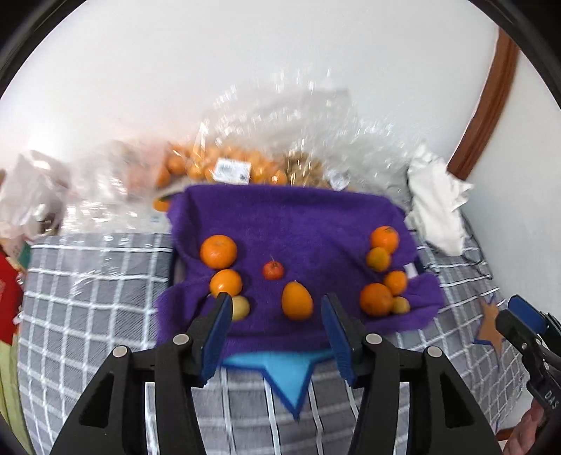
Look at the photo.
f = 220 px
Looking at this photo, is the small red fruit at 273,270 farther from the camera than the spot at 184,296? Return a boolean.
true
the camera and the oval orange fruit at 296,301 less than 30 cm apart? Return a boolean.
true
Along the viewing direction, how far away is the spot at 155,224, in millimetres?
It's about 264 mm away.
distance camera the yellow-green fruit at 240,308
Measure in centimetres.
Approximately 20.3 cm.
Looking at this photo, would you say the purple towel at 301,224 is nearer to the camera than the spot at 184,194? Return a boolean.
false
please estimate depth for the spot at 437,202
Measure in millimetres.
Maybe 311 mm.
